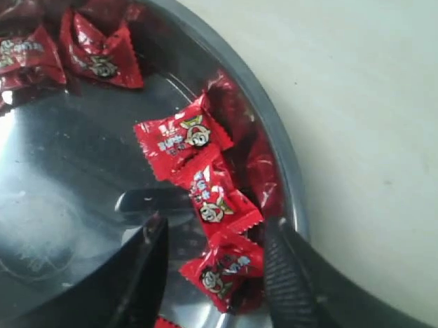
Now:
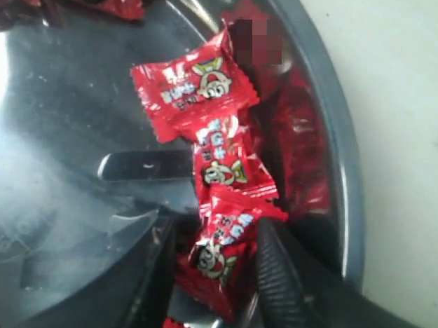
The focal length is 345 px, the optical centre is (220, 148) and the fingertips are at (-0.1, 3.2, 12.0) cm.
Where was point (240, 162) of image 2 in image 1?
[222, 198]
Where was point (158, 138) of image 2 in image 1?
[157, 177]
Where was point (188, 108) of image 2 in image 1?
[179, 153]
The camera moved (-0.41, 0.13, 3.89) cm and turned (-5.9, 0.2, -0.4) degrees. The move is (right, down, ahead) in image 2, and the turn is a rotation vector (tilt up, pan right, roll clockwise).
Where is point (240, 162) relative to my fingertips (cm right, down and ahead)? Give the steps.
Match in image 1: (222, 198)
Lens distortion: small, but the parallax is too slight for a reliable depth
Estimated depth ≈ 11.6 cm
Right of the camera = (x - centre x) × depth / focal length = (240 - 220) × 11.6 / 345 = 0.7 cm
Down from the camera = (y - centre y) × depth / focal length = (162 - 148) × 11.6 / 345 = 0.5 cm
Offset = (right, down, depth) - fingertips = (0.7, 0.5, 11.6) - (-0.1, 3.2, 12.0) = (0.8, -2.7, -0.4) cm
Between the fingers? no
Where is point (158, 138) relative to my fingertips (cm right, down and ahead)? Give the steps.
Match in image 1: (157, 177)
Lens distortion: small
Without the rotation = (157, 177) rotated by (5.9, -0.2, 0.4) degrees = (156, 141)
Shift in y = 141 - 138 = 3 px, too small to triangulate
Estimated depth ≈ 12.0 cm
Right of the camera = (x - centre x) × depth / focal length = (158 - 220) × 12.0 / 345 = -2.2 cm
Down from the camera = (y - centre y) × depth / focal length = (138 - 148) × 12.0 / 345 = -0.3 cm
Offset = (right, down, depth) - fingertips = (-2.2, -0.3, 12.0) - (-0.1, 3.2, 12.0) = (-2.1, -3.5, 0.0) cm
Between the fingers? no
